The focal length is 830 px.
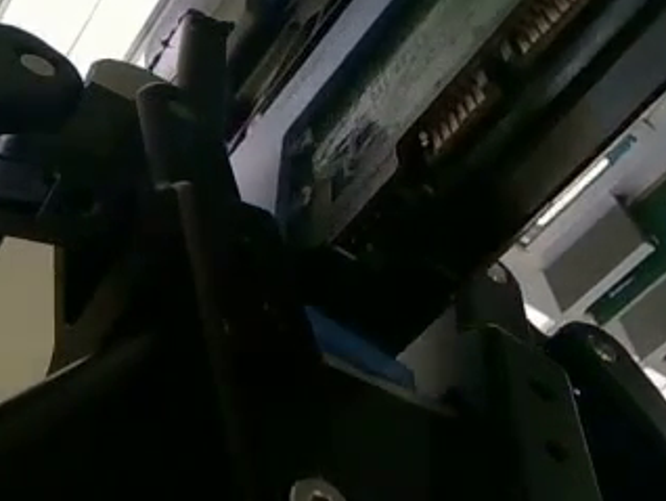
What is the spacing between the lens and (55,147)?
9.9cm

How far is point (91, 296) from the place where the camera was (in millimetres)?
105

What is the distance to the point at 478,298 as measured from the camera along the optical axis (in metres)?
0.117

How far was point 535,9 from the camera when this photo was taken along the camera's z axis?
0.098m

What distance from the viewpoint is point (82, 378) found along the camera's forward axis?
0.256 ft

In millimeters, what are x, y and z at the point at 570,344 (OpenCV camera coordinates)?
(33, 13, 120)

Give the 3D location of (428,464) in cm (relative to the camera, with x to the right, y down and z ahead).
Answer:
(1.0, 2.2, 8.9)

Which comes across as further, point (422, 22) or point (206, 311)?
point (422, 22)

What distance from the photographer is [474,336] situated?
0.108 m

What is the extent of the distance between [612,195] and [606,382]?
164mm

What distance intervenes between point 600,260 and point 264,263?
19.2 cm

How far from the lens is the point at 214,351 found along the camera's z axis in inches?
3.05

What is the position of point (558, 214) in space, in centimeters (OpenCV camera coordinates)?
(6.8, -1.1, 25.8)

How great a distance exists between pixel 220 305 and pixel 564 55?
0.049 metres

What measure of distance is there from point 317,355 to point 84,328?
32mm

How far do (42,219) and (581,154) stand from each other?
6.5cm

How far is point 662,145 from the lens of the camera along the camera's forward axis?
0.256 m

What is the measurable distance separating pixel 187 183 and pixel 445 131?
0.107ft

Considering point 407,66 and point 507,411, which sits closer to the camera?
point 507,411

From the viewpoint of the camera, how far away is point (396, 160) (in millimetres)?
107

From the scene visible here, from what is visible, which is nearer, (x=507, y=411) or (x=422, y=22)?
(x=507, y=411)
